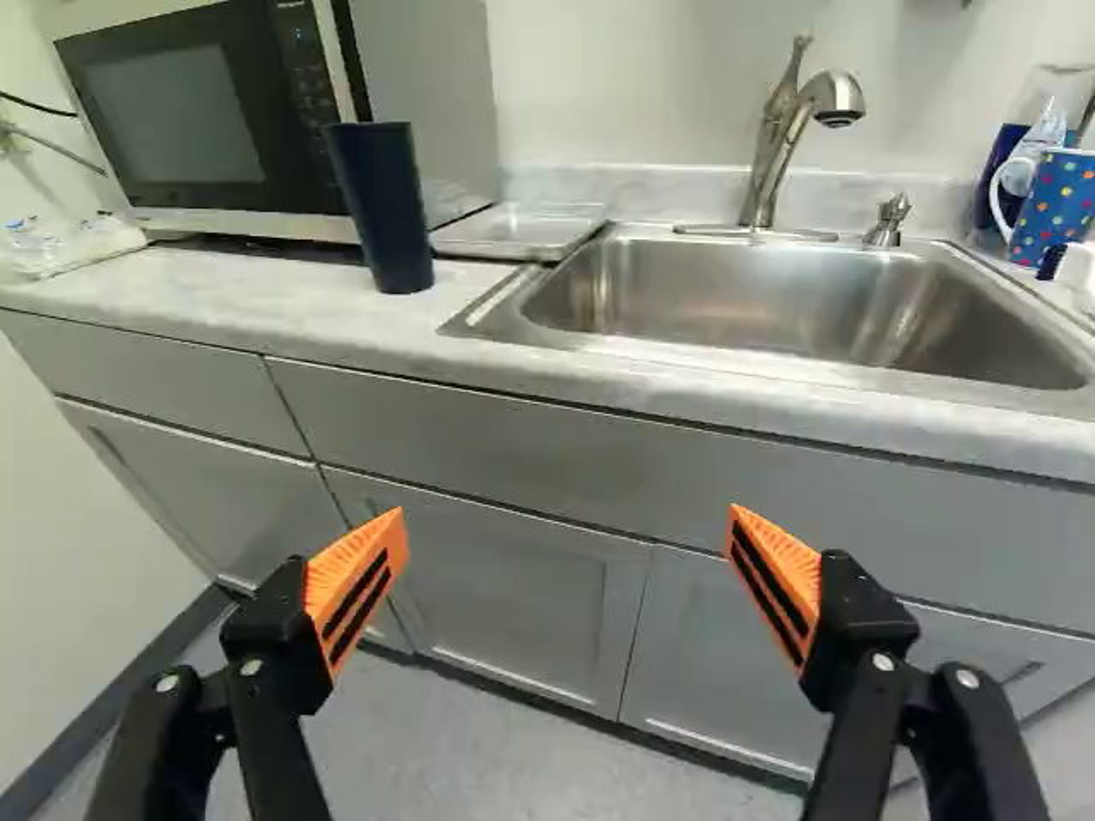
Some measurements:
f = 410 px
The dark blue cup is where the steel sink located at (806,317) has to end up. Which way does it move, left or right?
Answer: Left.
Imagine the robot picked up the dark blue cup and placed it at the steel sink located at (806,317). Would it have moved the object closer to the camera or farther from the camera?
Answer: Farther.
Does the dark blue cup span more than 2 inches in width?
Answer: Yes.
